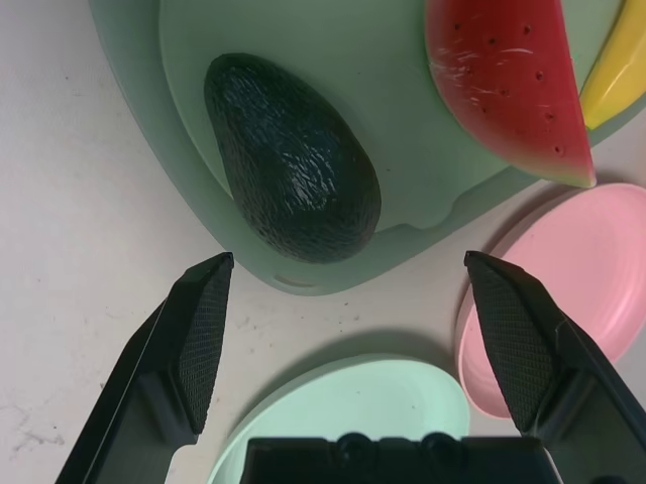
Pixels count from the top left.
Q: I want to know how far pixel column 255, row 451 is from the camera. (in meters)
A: 0.062m.
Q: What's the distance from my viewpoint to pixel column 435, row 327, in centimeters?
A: 27.2cm.
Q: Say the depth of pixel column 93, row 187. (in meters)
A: 0.183m.
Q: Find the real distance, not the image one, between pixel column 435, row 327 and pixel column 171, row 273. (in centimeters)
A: 17.5cm.
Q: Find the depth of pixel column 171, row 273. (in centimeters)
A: 20.8cm.
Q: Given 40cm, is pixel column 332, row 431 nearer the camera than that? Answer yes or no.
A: Yes.
